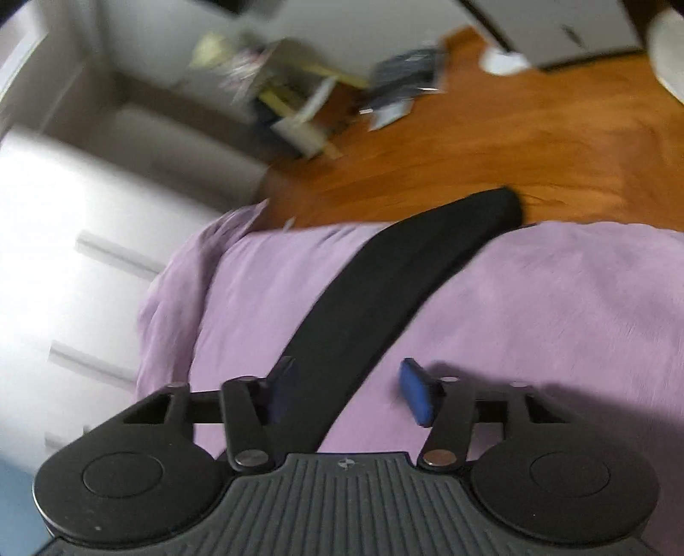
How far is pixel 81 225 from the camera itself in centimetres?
147.5

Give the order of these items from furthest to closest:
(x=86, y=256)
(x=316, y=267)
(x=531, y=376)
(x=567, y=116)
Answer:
(x=86, y=256) > (x=567, y=116) > (x=316, y=267) > (x=531, y=376)

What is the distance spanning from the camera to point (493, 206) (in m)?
0.20

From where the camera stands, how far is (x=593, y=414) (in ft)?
0.32

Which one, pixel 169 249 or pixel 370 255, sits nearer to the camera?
pixel 370 255

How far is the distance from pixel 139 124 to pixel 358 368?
3.89 meters

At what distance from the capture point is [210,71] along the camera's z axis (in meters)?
1.85

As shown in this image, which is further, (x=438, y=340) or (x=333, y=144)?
(x=333, y=144)

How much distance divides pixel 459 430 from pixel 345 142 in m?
1.96

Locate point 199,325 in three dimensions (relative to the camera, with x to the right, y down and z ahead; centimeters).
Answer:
(-40.1, 10.1, 81.2)

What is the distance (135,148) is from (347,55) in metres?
2.68

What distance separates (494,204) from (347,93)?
5.899ft

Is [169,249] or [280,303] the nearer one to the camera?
[280,303]

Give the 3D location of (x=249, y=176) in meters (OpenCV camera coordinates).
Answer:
(-1.082, -1.259, 3.336)

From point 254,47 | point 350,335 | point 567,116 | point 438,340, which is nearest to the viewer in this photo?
point 438,340

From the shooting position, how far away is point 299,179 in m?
2.22

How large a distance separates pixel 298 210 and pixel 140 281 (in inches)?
44.66

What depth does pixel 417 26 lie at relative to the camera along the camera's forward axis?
1063mm

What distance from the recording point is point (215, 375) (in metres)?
0.51

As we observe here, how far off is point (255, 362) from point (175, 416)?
12.08 inches

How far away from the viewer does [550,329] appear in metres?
0.13

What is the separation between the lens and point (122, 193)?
159.7 centimetres

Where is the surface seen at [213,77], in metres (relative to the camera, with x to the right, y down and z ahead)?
(-1.024, -1.636, 1.926)
